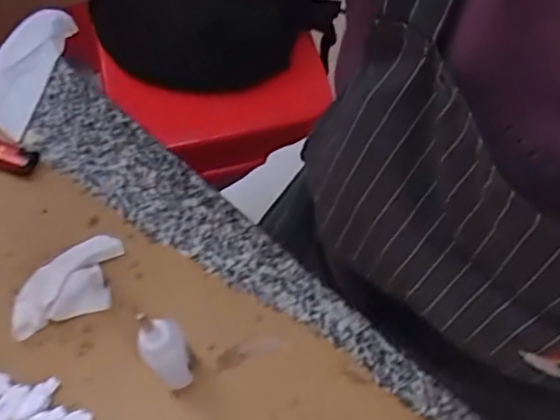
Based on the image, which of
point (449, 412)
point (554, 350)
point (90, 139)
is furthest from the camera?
point (90, 139)

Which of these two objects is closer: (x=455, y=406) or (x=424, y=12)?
(x=424, y=12)

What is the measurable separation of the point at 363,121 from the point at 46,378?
23.1 cm

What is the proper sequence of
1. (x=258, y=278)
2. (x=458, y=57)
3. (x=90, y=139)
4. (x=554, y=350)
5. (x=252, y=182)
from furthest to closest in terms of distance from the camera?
(x=252, y=182), (x=90, y=139), (x=258, y=278), (x=554, y=350), (x=458, y=57)

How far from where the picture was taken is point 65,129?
446 millimetres

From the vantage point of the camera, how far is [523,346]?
0.28m

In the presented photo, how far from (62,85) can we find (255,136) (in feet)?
1.09

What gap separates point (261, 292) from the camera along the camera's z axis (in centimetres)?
38.5

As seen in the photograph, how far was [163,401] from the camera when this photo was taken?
352 mm

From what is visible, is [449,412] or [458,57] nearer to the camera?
[458,57]

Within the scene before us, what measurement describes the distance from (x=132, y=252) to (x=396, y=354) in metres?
0.17

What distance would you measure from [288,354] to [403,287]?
8.9 cm

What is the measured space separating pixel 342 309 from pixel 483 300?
0.363 feet

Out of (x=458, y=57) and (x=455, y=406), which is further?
(x=455, y=406)

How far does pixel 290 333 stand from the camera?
371mm

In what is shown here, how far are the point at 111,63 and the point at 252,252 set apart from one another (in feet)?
1.53

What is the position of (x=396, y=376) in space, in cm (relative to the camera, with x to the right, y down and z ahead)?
(6.7, 9.6, 35.9)

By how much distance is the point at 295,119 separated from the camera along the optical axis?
0.76m

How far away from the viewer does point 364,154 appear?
0.29 m

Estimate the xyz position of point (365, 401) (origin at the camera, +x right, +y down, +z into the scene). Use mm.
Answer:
(48, 108, 351)

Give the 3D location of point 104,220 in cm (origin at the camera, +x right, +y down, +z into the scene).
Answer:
(-11.6, 0.7, 40.6)

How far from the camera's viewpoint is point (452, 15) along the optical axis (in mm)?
229

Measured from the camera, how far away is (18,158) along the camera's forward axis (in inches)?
16.45
